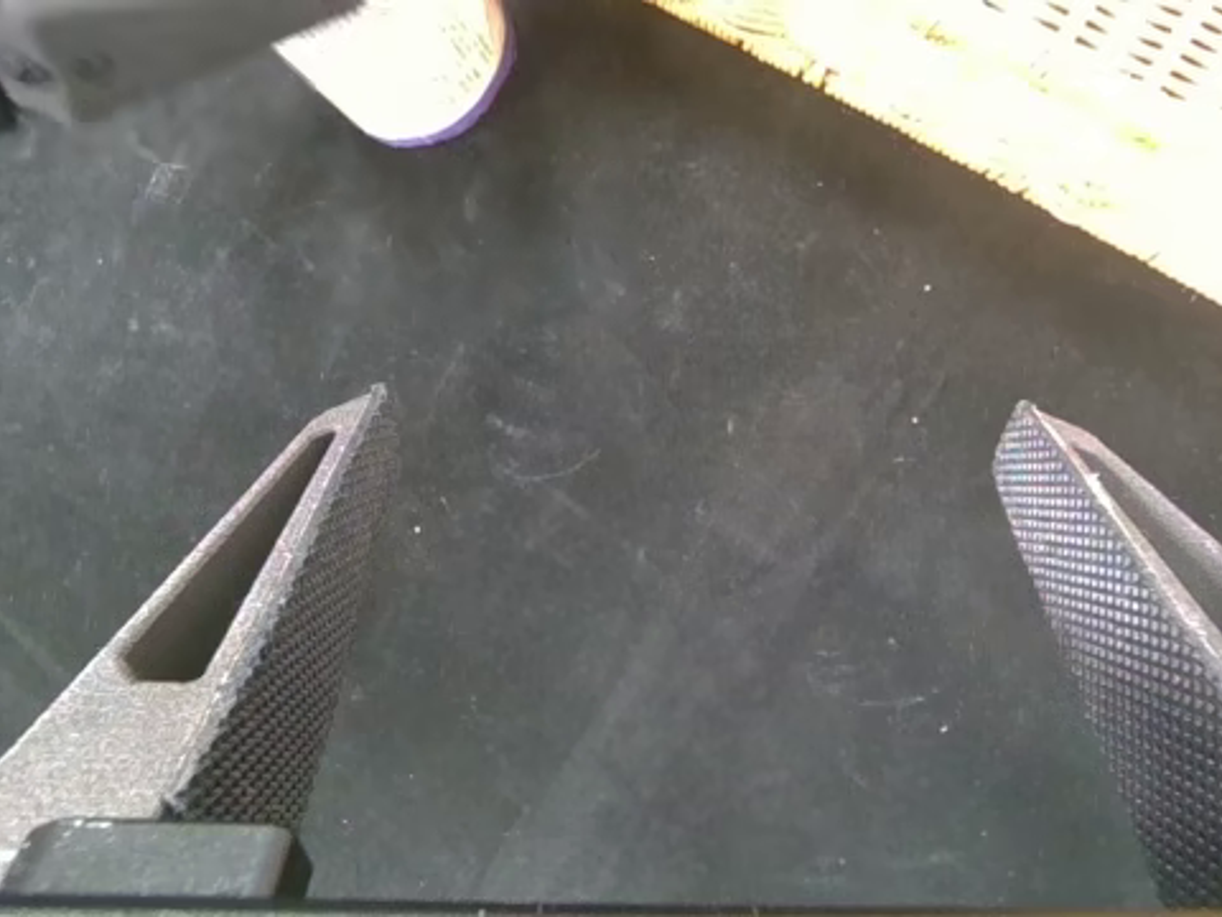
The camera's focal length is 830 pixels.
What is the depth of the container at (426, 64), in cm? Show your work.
True span ≈ 6.6 cm
Opposite edges: (296, 73), (507, 73)
Span in the image = 507 - 296 = 211 px
Distance from the camera = focal length * true span / span in the image = 830 * 6.6 / 211 = 26.0 cm
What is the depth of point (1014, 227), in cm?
24.3
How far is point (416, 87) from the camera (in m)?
0.247
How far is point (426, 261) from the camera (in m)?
0.280
